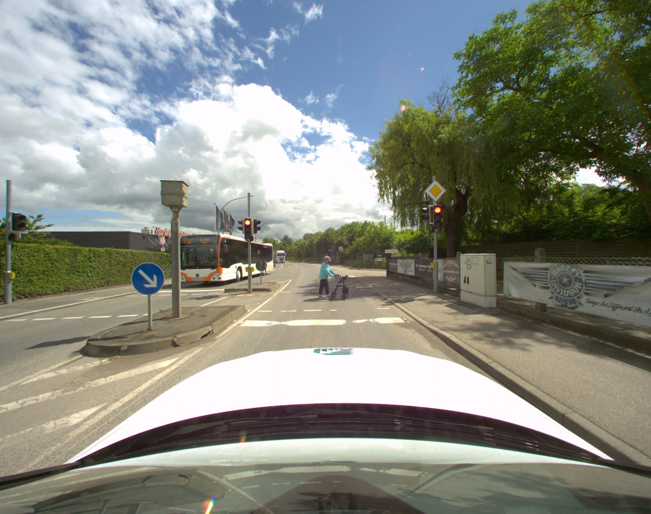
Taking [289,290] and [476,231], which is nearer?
[289,290]

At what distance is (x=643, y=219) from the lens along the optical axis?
11310mm

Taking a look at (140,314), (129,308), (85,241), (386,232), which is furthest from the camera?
(386,232)

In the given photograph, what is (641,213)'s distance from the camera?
10525mm

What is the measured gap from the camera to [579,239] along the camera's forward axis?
13178 millimetres

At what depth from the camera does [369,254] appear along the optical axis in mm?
35995

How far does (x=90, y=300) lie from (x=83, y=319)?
3869 mm

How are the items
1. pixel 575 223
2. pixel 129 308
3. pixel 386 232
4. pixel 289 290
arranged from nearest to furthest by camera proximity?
1. pixel 129 308
2. pixel 289 290
3. pixel 575 223
4. pixel 386 232

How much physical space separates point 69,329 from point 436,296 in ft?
32.0

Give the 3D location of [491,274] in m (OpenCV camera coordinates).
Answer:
(4.09, 0.48, 6.18)

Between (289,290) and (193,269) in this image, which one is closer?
(289,290)

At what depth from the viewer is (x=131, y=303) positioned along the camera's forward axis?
8787mm

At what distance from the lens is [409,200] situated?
18079mm

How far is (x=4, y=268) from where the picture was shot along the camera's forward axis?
8.45 metres

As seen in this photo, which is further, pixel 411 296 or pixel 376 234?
pixel 376 234

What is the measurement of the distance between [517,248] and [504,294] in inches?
529

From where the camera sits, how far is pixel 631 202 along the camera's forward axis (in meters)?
11.6

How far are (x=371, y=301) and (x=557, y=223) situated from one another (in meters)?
13.1

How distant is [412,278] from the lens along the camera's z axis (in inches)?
485

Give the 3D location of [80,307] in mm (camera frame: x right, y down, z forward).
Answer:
(-8279, 1708, 8089)

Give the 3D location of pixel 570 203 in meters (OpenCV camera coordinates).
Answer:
(16.50, -3.50, 16.75)

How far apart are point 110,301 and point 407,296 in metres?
11.1

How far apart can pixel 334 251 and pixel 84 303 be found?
45.1m
